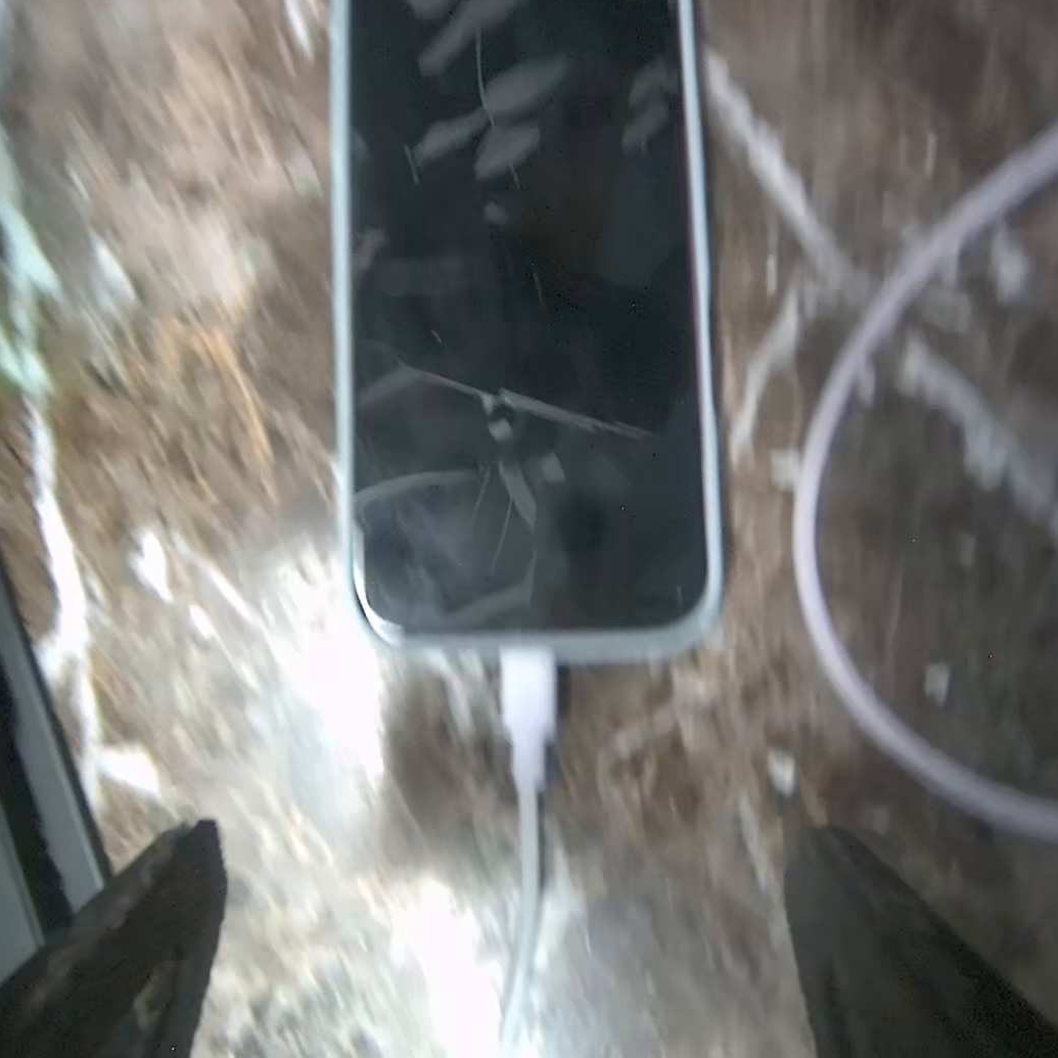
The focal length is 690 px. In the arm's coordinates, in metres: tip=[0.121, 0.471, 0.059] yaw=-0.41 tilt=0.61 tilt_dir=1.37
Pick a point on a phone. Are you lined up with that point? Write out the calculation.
Phone: pixel (521, 212)
Where the gripper would land if lowered vertically: (527, 765)
Error right in the image ≈ -0.001 m
Error up in the image ≈ 0.104 m
Image right, in the arm's axes = (cos(yaw), sin(yaw)) = (cos(-0.41), sin(-0.41)) = (0.917, -0.399)
Image up, in the arm's axes = (-sin(yaw), cos(yaw)) = (0.399, 0.917)
Move = error right × image right + error up × image up = -0.001 × (0.917, -0.399) + 0.104 × (0.399, 0.917) = (0.041, 0.096) m
New position = tip + move = (0.121, 0.471) + (0.041, 0.096) = (0.162, 0.567) m
Distance to move = √(0.041² + 0.096²) = 0.104 m
Lined up (within 0.02 m)? 0.104 ≥ 0.02, so no
